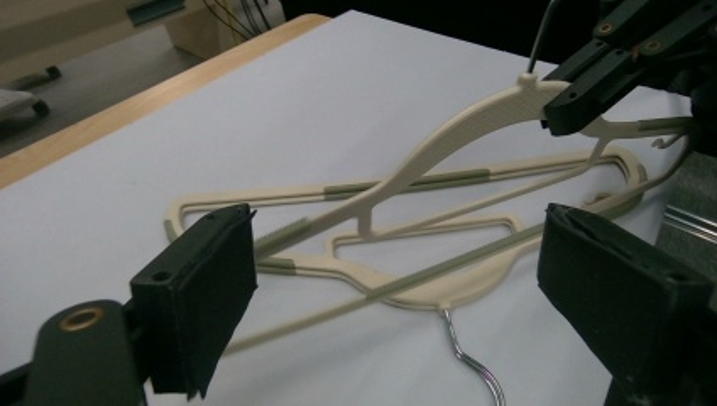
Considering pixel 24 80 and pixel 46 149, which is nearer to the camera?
pixel 46 149

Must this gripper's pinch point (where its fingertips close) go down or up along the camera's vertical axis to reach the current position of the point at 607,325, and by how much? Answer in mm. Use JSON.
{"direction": "down", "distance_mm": 17}

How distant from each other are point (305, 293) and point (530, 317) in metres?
0.155

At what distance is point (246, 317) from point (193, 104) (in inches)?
11.68

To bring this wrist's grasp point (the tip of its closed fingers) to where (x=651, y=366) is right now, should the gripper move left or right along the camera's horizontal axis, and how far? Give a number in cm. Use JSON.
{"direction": "right", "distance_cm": 4.1}

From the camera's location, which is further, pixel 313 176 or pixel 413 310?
pixel 313 176

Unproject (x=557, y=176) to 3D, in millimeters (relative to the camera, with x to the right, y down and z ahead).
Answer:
(179, -24, 330)

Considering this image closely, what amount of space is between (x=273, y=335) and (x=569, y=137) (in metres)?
0.335

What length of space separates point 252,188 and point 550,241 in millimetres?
289

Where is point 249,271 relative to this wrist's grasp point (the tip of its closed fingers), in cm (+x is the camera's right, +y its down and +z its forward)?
(-3.7, 1.0, -2.1)

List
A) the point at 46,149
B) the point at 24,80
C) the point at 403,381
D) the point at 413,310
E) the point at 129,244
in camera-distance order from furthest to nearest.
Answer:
1. the point at 24,80
2. the point at 46,149
3. the point at 129,244
4. the point at 413,310
5. the point at 403,381

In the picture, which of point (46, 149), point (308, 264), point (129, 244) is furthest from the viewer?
point (46, 149)

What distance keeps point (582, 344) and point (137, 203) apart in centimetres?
36.7

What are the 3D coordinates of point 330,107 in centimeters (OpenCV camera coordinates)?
(-3.3, -11.0, 42.3)

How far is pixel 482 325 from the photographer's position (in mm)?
243

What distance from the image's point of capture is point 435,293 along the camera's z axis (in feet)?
0.839

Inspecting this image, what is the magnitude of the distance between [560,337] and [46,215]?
0.425 metres

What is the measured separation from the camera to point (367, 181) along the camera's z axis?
33.3 centimetres

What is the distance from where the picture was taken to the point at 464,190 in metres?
0.327

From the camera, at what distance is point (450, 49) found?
0.507 m

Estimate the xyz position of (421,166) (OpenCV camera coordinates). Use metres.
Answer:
(0.028, -0.016, 0.164)

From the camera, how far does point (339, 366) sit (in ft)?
0.749

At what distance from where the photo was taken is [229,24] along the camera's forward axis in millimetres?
1549

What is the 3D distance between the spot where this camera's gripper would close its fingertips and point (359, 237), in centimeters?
18.0

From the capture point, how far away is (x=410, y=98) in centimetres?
42.9

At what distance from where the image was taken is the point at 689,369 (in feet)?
0.202

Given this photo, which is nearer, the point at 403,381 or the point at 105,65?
the point at 403,381
